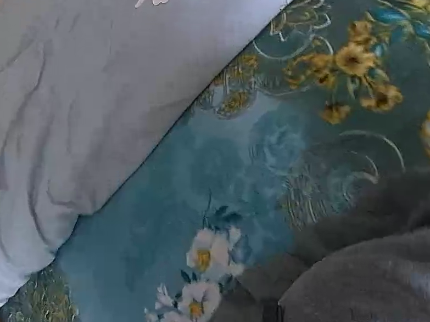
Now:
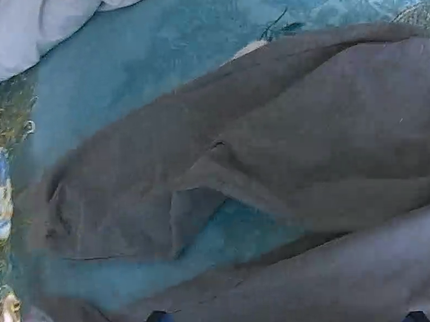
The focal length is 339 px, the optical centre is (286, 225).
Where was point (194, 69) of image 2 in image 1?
[169, 260]
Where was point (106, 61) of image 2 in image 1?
[107, 257]
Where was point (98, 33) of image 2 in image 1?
[90, 232]
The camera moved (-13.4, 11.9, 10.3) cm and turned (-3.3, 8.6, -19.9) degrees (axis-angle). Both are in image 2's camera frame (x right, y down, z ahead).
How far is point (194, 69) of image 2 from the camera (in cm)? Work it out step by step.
Same point in image 1: (169, 260)
Lens distortion: too large to triangulate
Estimated depth ~ 32.1 cm
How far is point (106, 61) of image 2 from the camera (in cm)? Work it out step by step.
Same point in image 1: (107, 257)
Lens distortion: too large to triangulate
Estimated depth ~ 35.1 cm
